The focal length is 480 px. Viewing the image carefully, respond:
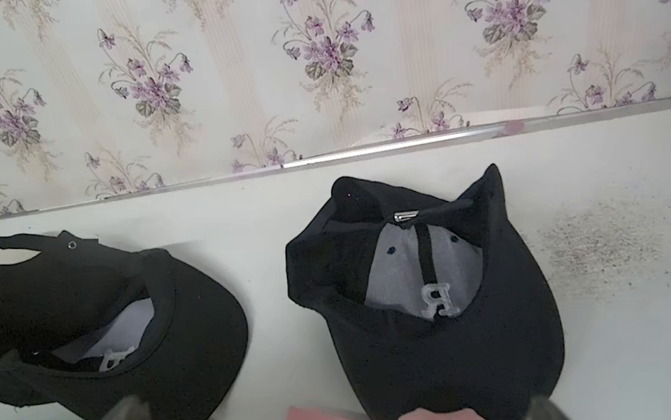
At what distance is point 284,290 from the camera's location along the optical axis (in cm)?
50.8

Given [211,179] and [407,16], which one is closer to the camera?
[407,16]

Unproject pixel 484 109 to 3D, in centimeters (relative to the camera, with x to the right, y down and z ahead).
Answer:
(19.5, -12.5, 62.4)

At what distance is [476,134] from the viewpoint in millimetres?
614

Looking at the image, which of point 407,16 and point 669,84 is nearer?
point 407,16

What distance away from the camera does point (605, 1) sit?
520mm

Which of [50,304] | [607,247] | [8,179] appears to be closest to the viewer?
[607,247]

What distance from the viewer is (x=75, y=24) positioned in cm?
55.3

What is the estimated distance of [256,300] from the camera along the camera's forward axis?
19.96 inches

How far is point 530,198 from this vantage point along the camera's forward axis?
20.19 inches

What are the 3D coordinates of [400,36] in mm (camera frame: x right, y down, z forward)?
(79, -197, 560)

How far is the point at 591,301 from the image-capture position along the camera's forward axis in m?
0.426

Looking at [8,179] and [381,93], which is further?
[8,179]

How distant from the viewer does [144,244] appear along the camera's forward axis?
1.976 ft

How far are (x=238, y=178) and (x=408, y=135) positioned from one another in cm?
24.0

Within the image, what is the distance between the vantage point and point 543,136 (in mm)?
568

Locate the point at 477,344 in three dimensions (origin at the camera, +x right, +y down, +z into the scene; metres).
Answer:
(0.109, 0.094, 0.386)

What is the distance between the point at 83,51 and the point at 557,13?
0.572 m

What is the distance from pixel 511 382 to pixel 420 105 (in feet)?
1.166

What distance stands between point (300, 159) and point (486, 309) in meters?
0.362

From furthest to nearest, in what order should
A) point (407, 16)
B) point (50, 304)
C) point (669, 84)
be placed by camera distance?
point (669, 84) > point (407, 16) > point (50, 304)

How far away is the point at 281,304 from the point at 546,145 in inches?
13.58

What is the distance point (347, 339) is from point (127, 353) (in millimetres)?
216
